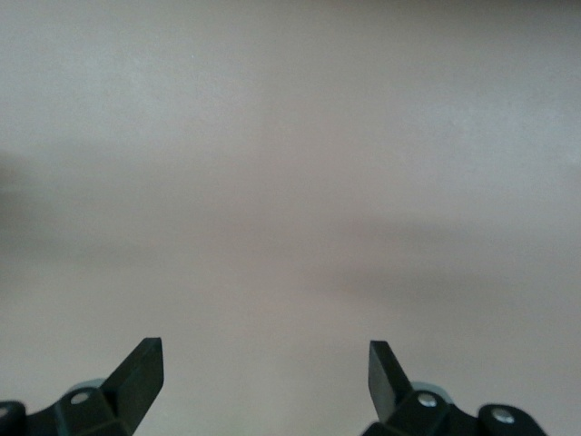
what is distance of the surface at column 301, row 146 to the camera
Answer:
522 mm.
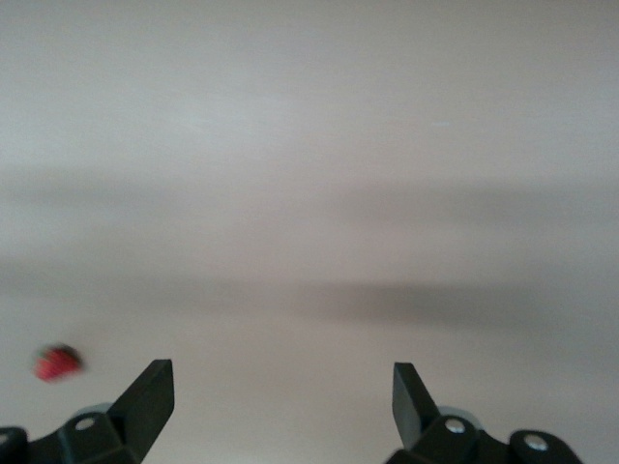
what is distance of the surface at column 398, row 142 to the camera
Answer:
285 mm.
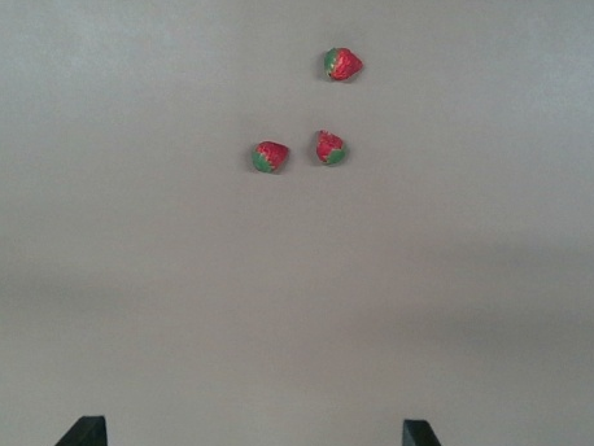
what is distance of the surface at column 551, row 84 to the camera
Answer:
532 mm.
